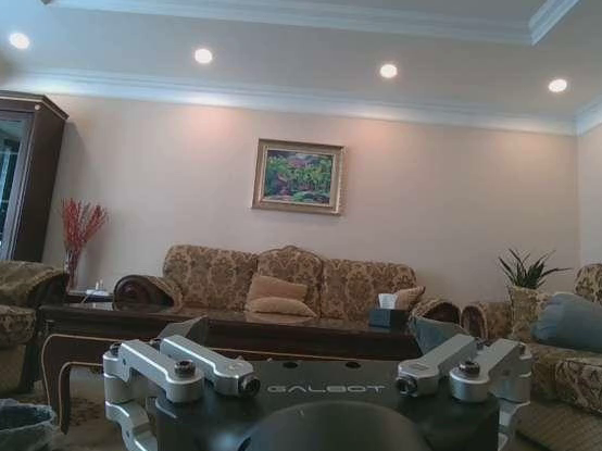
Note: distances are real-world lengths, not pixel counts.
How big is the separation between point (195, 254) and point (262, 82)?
5.569ft

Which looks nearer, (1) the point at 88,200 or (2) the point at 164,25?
(2) the point at 164,25

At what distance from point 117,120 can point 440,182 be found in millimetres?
3011

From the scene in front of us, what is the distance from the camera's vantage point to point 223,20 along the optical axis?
3008 mm

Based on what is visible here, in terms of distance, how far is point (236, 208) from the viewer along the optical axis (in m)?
3.780

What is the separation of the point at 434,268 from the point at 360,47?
1.952 meters

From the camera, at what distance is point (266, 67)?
142.62 inches

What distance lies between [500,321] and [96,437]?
213.1 centimetres

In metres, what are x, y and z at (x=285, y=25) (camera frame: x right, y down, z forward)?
(-0.113, -1.434, 3.039)

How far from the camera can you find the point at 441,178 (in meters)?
3.910

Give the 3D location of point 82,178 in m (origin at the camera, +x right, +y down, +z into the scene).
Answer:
(-1.961, -0.419, 3.751)

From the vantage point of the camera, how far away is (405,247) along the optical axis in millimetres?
3785

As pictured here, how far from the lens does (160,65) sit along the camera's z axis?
145.54 inches

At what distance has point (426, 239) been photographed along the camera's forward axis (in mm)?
3804

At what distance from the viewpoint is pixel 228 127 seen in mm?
3902

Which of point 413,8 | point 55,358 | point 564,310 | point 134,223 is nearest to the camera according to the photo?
point 55,358

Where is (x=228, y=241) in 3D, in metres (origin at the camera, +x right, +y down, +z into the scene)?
(-0.633, 0.143, 3.726)

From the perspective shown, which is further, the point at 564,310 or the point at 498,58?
the point at 498,58

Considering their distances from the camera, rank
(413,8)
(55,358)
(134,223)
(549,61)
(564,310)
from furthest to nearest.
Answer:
(134,223), (549,61), (413,8), (564,310), (55,358)

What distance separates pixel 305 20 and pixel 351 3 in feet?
1.087

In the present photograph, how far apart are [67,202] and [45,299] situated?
1.510 m

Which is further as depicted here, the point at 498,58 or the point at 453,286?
the point at 453,286

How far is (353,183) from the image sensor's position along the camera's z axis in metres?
3.868
